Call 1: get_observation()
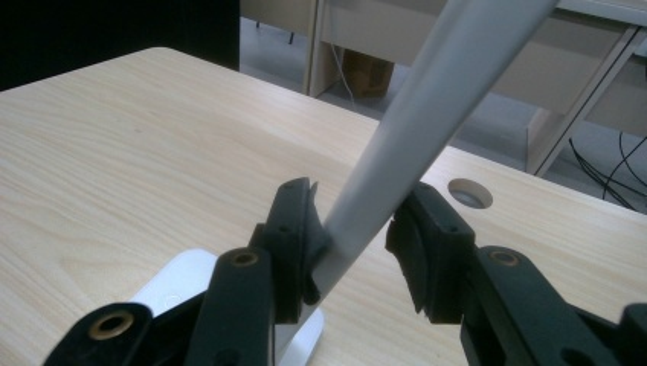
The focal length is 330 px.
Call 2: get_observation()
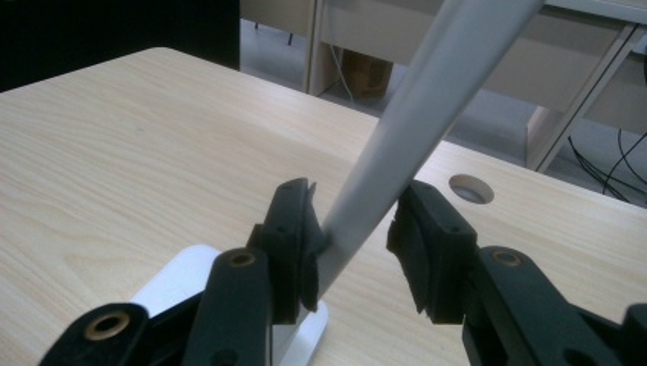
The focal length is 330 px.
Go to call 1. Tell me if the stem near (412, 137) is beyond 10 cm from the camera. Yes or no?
No.

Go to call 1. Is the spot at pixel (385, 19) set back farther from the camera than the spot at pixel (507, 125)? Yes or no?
No.

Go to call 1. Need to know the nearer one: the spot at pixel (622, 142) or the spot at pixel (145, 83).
The spot at pixel (145, 83), by the look of it.

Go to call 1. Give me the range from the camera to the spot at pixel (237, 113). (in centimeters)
Maybe 43.4 cm.

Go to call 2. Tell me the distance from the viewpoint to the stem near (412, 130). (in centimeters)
6.8 cm, roughly.

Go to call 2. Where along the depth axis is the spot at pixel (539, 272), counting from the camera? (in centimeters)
Looks like 6.5 cm.

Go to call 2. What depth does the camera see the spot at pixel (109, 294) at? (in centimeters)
Its depth is about 22.9 cm.

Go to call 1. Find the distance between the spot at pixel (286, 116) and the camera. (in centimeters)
Estimated at 44.4 cm.

